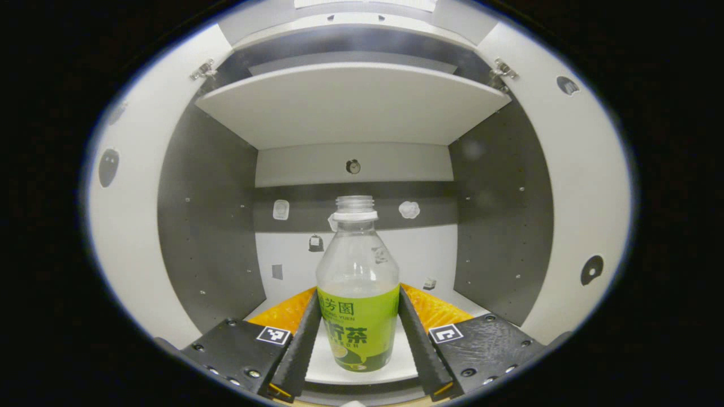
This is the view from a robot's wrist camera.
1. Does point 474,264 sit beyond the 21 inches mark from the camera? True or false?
false
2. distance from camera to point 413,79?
0.172 metres
